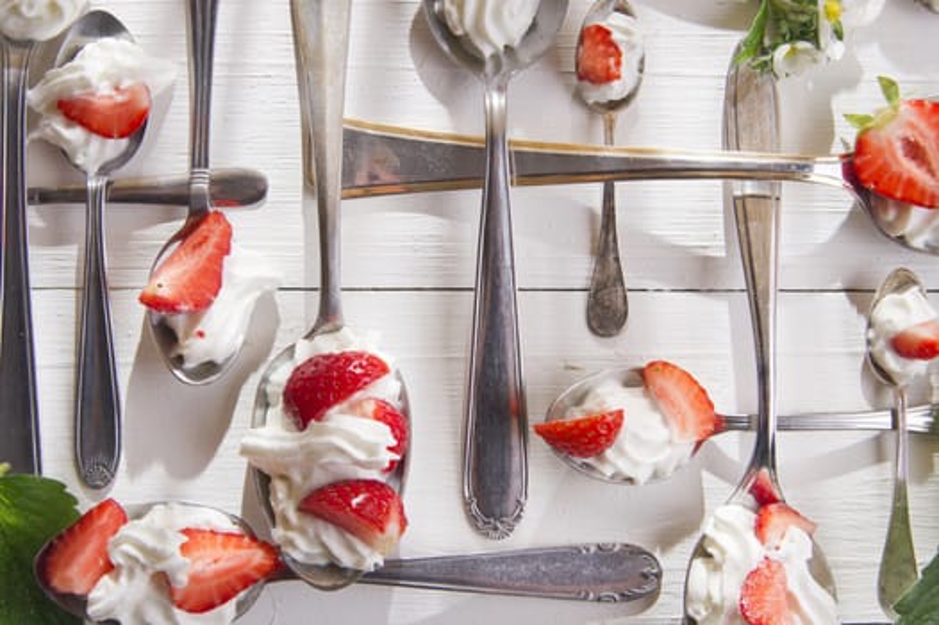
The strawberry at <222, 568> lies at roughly 17 in from the camera.
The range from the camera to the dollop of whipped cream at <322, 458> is 17 in.
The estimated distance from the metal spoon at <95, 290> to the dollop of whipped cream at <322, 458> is 4 in.
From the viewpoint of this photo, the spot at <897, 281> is 19 in away.
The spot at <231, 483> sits 18 in from the camera.
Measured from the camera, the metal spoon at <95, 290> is 18 in away.
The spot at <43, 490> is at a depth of 17 in.
